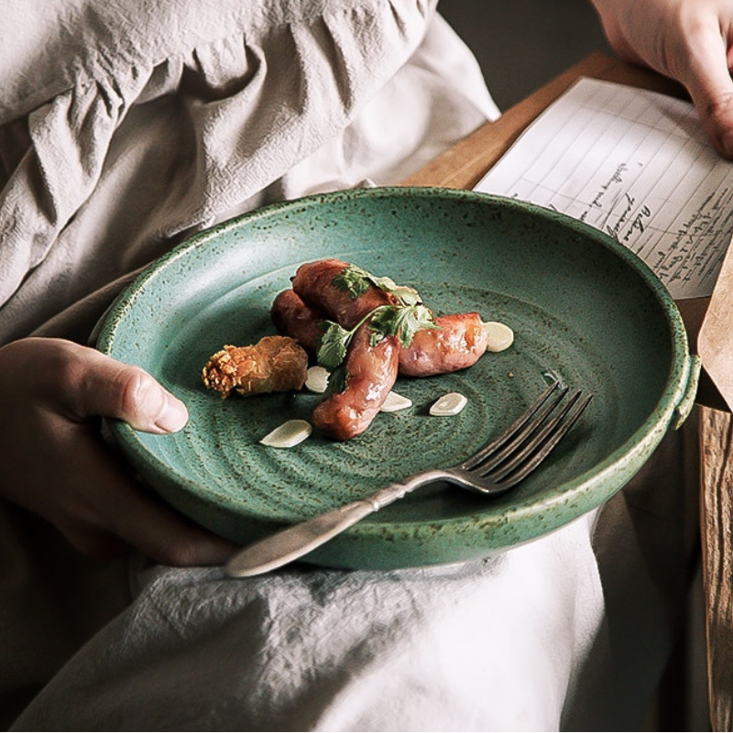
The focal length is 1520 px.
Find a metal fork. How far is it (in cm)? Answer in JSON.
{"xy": [465, 475], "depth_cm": 63.6}
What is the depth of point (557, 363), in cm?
72.0
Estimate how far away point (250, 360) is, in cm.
69.7
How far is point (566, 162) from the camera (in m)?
0.892
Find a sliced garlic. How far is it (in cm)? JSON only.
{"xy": [288, 434], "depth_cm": 68.1}
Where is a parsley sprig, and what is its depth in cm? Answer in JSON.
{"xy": [377, 317], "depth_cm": 68.1}
